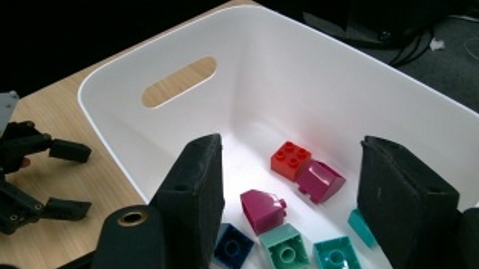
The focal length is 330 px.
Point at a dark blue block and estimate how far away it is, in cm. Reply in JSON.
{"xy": [233, 246], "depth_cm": 29.8}
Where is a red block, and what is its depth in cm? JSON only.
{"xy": [290, 158], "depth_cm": 34.7}
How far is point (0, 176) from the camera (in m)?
0.307
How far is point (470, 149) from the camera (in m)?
0.211
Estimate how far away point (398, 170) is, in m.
0.084
